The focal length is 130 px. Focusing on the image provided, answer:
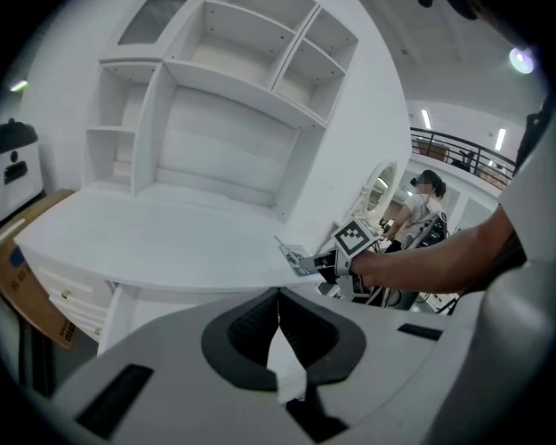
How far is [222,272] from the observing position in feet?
0.953

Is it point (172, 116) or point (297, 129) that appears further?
point (297, 129)

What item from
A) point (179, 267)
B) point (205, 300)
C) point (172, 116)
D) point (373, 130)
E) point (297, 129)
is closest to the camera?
point (179, 267)

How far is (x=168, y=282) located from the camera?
20.6cm

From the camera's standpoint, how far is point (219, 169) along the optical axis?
0.658 meters

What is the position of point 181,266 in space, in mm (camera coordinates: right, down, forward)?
(-214, 98, 252)

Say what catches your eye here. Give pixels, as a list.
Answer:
- flat sachet (295, 259)

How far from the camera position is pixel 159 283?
0.639 ft

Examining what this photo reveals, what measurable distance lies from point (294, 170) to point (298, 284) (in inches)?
22.60

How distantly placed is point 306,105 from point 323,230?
1024 mm

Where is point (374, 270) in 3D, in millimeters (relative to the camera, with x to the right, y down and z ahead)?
(191, 94, 224)

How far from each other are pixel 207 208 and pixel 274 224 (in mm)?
311

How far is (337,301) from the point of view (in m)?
0.074

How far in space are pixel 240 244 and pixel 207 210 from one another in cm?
22.7

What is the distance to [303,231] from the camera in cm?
116.4

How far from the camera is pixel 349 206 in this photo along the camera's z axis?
4.097 ft

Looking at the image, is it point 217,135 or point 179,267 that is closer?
point 179,267

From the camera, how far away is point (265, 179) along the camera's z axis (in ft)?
2.574
